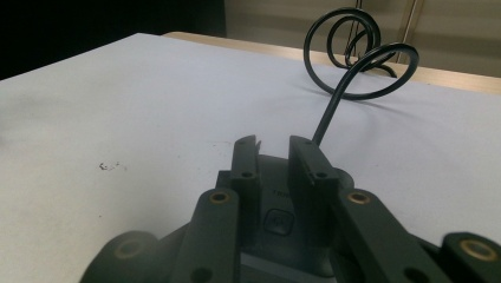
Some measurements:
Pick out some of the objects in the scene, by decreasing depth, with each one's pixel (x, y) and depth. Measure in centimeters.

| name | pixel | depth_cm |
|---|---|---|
| white paper sheet | [99, 145] | 26.4 |
| black coiled cable | [376, 54] | 19.5 |
| black electronic device | [303, 212] | 10.5 |

